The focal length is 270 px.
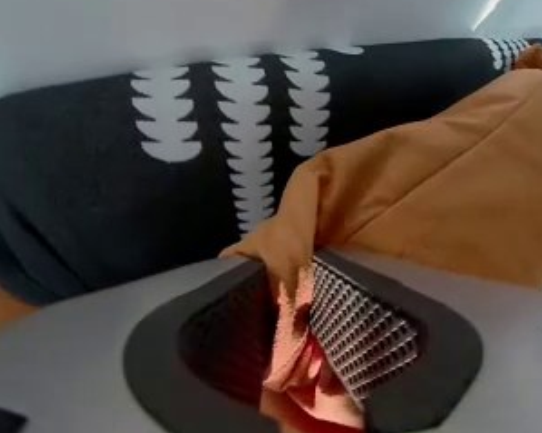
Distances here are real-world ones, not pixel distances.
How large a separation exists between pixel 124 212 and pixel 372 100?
282mm

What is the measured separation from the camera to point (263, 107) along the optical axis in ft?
0.747

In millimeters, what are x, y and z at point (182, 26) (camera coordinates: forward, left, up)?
(179, 76, 148)

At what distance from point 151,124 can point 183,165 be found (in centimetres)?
4.5

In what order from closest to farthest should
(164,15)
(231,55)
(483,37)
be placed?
1. (164,15)
2. (231,55)
3. (483,37)

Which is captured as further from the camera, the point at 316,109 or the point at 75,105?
the point at 316,109

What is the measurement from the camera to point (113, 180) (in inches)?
8.21

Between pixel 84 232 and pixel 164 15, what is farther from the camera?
pixel 84 232

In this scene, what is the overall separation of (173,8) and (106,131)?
4.36 inches

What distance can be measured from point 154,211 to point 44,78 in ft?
0.479

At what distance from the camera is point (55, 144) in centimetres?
17.8

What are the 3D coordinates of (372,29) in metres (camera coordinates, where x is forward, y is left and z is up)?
(0.260, -0.124, 0.216)

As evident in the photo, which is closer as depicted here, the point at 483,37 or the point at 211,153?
the point at 211,153

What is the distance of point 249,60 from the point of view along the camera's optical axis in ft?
0.726

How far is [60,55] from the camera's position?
0.514ft

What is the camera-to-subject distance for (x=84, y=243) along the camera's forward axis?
233 mm

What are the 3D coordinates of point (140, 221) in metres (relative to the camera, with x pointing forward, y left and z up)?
(0.244, 0.117, -0.010)

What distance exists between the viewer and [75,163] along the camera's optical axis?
0.622 feet

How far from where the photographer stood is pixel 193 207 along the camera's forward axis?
0.258 meters

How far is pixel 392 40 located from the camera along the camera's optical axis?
0.289 metres

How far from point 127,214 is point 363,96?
267 mm

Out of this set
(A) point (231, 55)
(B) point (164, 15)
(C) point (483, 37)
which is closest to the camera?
(B) point (164, 15)

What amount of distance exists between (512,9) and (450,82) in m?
0.315
